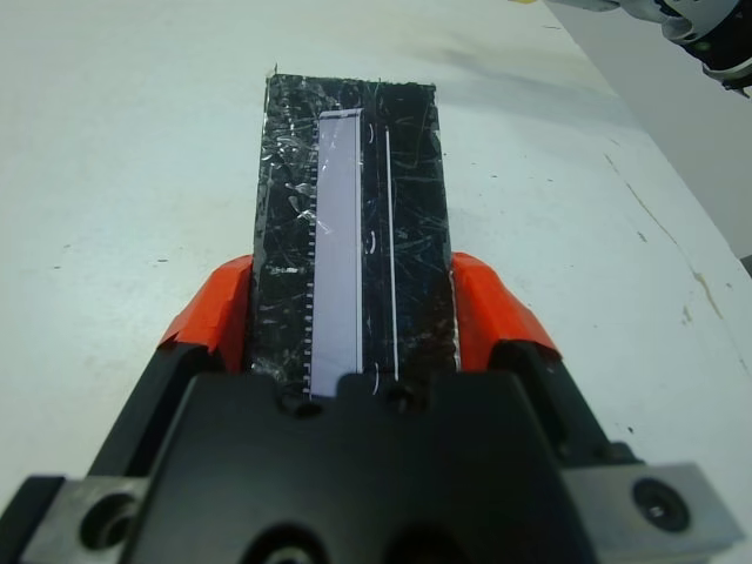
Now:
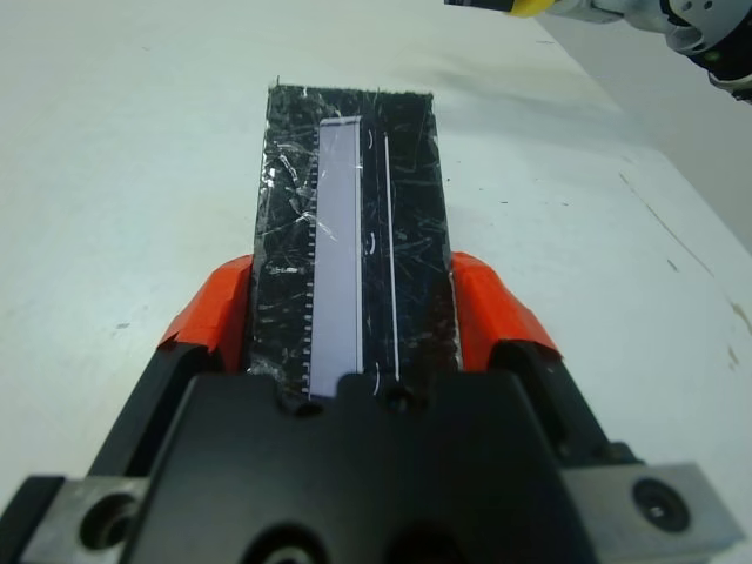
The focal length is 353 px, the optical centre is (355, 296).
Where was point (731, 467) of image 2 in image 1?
[668, 399]
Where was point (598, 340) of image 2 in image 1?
[563, 295]
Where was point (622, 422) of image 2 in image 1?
[574, 358]
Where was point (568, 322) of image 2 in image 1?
[538, 280]
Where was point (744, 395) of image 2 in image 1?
[691, 345]
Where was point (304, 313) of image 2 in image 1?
moved
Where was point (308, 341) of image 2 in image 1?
moved
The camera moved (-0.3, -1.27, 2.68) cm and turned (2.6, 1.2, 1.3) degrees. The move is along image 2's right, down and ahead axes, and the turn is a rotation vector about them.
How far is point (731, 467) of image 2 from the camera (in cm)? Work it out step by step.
In image 1: (668, 399)
Lens distortion: too large to triangulate
Depth ≈ 11.2 cm
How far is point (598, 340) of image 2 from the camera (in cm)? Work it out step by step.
In image 1: (563, 295)
Lens distortion: small
Corrected for the turn = (563, 295) rotated by (-2.6, -1.2, -1.3) degrees = (553, 306)
Parallax in x = 553 - 598 = -45 px
Pixels from centre = 553 - 355 = 198 px
Depth = (focal length * move right - pixels from centre * move ahead) / parallax = (353 * (-0.3) - 198 * 2.68) / (-45) = (-105.9 - 530.64) / (-45) = -636.54 / (-45) = 14.1 cm
